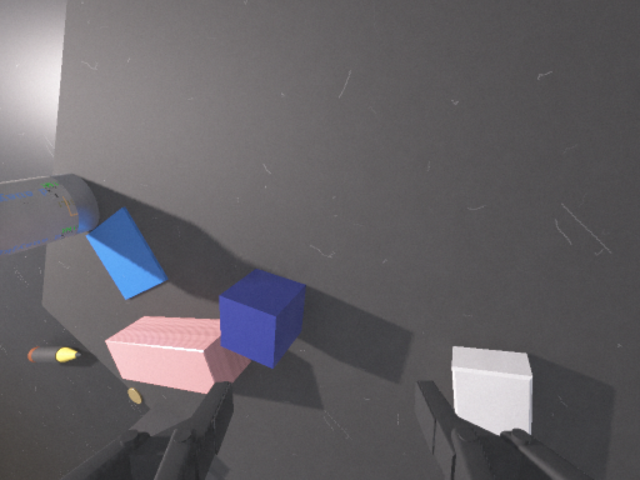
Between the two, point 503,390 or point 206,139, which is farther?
point 206,139

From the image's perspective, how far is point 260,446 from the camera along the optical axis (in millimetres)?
262

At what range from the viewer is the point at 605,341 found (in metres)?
0.134

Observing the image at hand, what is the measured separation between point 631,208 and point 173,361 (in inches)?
9.75

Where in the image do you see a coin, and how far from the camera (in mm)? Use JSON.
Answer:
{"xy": [135, 395], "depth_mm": 315}

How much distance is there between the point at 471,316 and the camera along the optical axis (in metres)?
0.153

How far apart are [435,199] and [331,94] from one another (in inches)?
2.64

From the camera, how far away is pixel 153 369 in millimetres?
221

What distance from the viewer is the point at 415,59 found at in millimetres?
126

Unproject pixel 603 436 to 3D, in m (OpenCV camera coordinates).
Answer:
(0.132, 0.092, 0.148)

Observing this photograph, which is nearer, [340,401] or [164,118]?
[164,118]

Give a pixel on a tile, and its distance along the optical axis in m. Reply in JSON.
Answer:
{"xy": [126, 254], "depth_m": 0.242}

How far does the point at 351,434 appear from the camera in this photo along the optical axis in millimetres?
214

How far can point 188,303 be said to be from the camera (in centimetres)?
23.6

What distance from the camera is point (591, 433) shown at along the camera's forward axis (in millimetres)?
149

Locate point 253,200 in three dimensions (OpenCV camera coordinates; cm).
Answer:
(-3.8, -2.3, 18.1)

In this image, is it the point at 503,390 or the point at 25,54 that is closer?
the point at 503,390

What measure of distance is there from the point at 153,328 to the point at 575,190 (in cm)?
26.6

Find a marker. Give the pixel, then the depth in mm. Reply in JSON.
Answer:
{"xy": [53, 354], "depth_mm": 328}

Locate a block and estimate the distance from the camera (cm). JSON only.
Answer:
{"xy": [175, 353], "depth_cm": 20.3}

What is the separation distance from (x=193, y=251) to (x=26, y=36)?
183 mm
